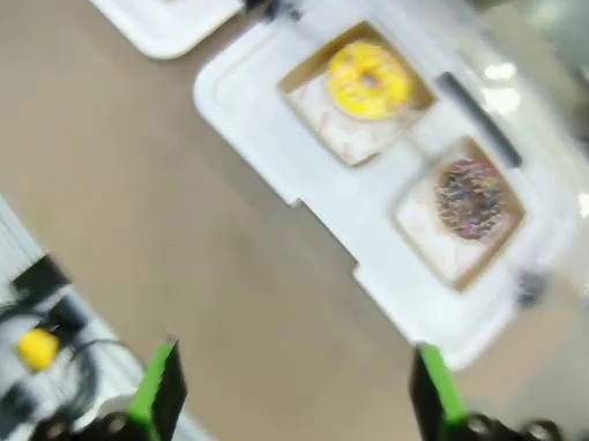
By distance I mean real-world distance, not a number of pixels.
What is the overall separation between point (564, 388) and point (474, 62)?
4.438 ft

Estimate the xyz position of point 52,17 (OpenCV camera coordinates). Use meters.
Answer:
(-0.320, -0.276, 0.451)

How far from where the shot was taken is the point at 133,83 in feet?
1.51

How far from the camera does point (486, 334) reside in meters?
0.48

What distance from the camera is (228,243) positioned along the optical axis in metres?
0.47

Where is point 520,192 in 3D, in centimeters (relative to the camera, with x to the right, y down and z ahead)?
(29.5, -3.9, 49.5)

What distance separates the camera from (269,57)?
18.48 inches

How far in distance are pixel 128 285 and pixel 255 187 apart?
18.7 cm

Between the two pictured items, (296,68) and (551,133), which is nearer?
(296,68)

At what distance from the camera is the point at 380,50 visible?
1.492 feet

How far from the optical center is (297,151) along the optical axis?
1.553 ft

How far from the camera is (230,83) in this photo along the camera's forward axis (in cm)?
46.3

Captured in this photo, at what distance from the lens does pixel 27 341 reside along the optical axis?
542 mm

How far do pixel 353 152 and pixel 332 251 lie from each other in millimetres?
116

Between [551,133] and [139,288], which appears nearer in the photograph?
[139,288]

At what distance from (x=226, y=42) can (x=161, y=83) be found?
0.306 ft

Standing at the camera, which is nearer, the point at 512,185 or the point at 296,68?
the point at 296,68

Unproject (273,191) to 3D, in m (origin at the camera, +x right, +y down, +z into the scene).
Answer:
(-0.024, -0.033, 0.476)

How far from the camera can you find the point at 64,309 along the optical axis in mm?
571

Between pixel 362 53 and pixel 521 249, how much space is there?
0.31 metres

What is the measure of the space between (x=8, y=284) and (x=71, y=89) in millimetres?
352
